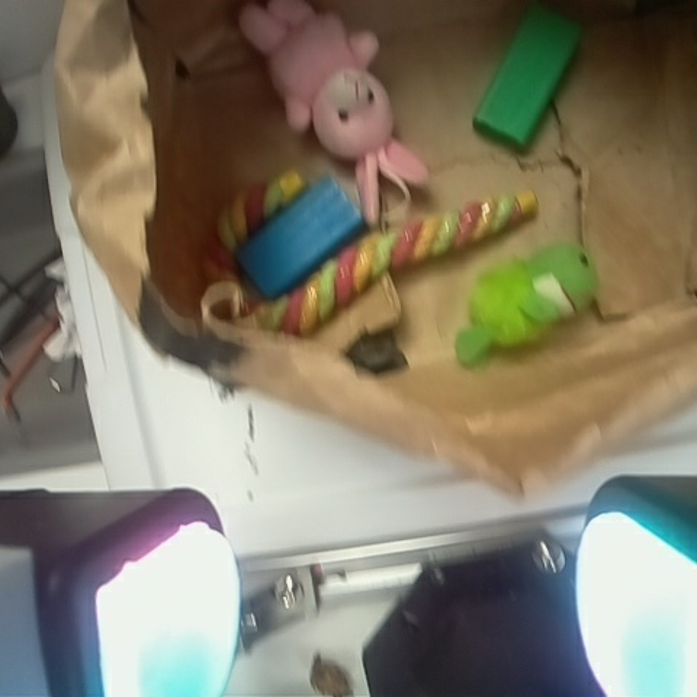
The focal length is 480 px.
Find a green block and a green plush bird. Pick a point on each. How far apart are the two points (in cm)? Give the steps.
Green block: at (527, 76), depth ≈ 22.0 cm
Green plush bird: at (527, 298), depth ≈ 20.8 cm
Gap in the image plane ≈ 10.7 cm
Depth gap = 22.0 - 20.8 = 1.2 cm
Total distance = √(gap in the image plane² + depth gap²) = √(10.7² + 1.2²) = 10.8 cm
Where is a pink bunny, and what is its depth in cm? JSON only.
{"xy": [336, 89], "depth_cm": 19.8}
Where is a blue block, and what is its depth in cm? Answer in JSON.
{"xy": [299, 235], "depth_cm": 22.4}
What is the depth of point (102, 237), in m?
0.119
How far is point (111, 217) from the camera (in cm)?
11.9
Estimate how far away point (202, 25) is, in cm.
19.7
